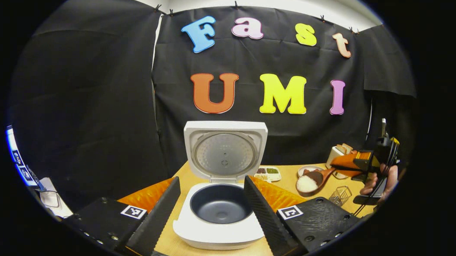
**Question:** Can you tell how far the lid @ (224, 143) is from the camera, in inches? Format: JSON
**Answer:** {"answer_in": 14.4}

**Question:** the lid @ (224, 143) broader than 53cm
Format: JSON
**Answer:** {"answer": false}

